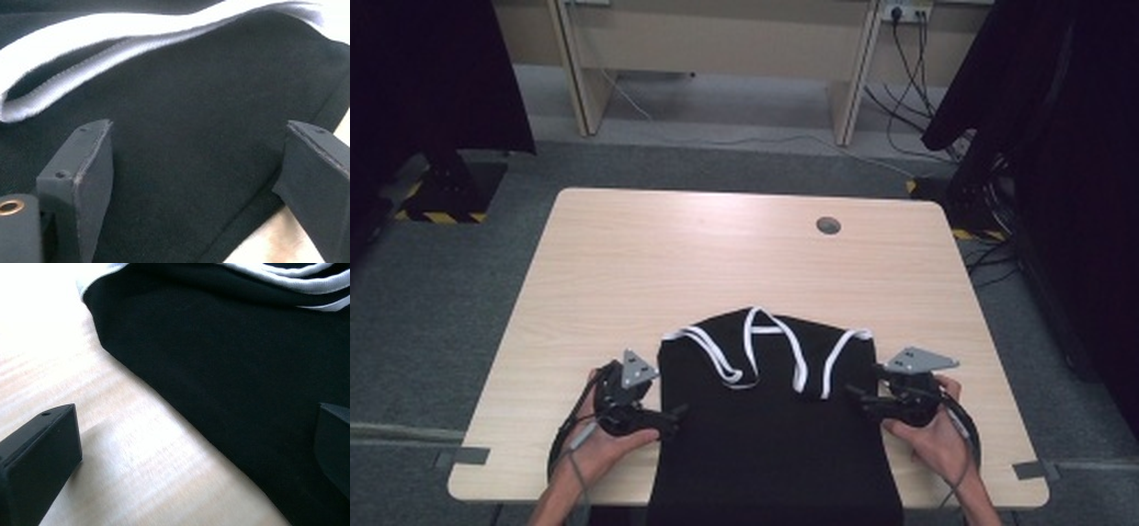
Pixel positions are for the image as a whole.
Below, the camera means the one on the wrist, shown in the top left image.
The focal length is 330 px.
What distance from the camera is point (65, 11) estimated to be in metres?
0.162

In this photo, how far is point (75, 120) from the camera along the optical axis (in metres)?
0.131

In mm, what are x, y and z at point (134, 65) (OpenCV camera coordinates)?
(-19, -31, 152)

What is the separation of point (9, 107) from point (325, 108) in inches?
4.88

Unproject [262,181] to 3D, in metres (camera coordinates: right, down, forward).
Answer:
(0.028, 0.016, 0.106)

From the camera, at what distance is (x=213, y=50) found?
16.0 cm

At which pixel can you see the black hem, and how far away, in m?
[266, 191], 0.105 m

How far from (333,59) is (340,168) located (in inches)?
3.79

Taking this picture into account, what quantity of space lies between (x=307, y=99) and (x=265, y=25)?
2.08 inches

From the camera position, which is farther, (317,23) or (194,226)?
(317,23)

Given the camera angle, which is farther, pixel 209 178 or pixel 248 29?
pixel 248 29

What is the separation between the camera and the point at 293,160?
94 mm

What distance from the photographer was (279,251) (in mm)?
108

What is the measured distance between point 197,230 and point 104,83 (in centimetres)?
7.9

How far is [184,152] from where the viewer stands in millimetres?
118

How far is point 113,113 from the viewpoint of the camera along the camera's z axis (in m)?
0.134

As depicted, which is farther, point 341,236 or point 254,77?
point 254,77

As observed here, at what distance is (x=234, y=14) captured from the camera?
15.7 centimetres
